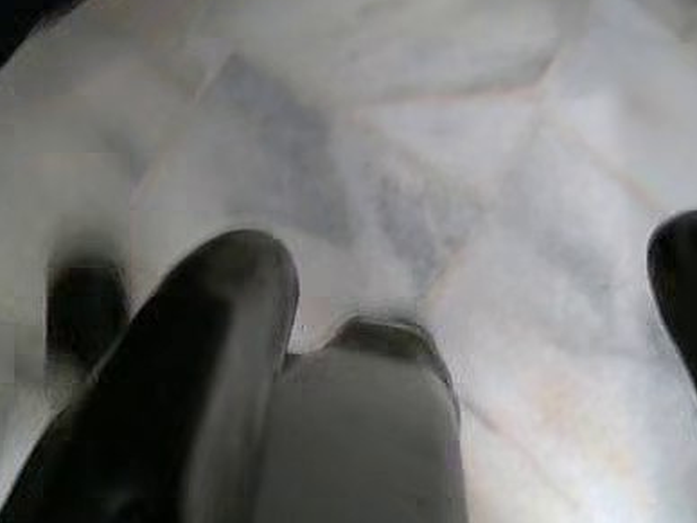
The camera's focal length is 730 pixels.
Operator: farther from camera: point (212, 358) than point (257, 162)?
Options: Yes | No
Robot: No
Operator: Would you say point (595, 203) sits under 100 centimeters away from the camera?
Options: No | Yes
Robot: Yes
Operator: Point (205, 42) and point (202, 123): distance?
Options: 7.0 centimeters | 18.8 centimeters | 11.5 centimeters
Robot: 7.0 centimeters
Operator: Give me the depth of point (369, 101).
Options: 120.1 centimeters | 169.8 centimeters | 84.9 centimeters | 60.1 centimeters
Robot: 60.1 centimeters
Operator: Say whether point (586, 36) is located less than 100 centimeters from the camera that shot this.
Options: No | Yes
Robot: Yes
